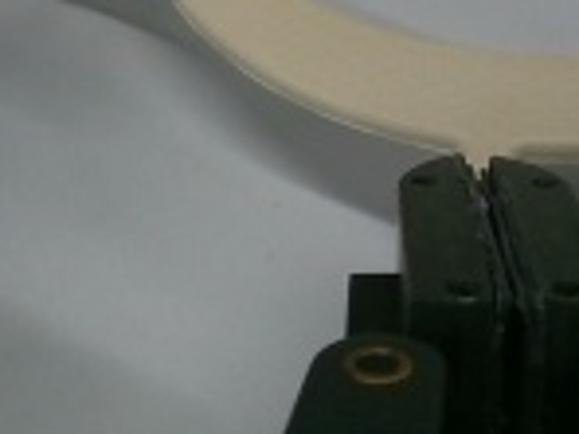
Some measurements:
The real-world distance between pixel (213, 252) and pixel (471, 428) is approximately 0.08 m.
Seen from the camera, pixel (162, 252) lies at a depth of 0.15 m.
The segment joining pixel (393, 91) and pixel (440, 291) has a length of 0.06 m.
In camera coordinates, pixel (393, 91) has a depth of 0.13 m.
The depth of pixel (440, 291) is 0.08 m.
